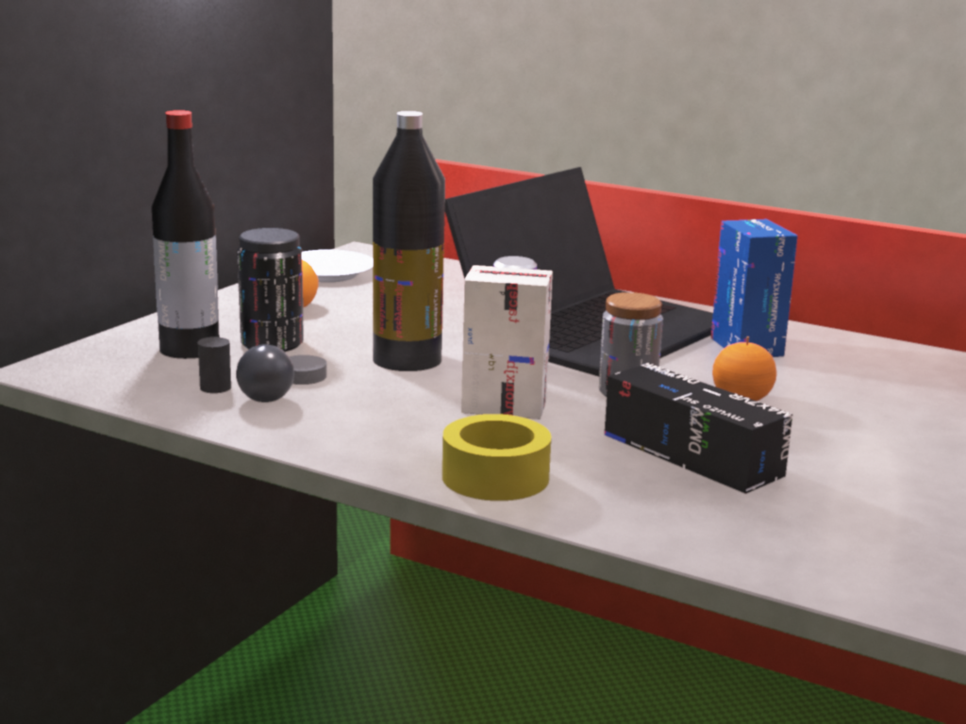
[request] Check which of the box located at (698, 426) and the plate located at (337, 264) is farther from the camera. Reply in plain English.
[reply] The plate sits farther back.
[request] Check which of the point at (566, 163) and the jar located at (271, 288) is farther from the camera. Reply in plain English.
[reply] The point at (566, 163) sits farther back.
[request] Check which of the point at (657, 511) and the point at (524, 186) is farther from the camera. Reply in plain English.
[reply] The point at (524, 186) sits farther back.
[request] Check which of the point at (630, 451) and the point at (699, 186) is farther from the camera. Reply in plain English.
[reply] The point at (699, 186) sits farther back.
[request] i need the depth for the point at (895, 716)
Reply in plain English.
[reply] That's 2.12 m.
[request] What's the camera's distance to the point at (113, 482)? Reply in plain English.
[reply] Approximately 1.92 m.
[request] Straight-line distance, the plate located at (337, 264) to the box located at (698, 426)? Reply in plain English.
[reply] 0.87 m
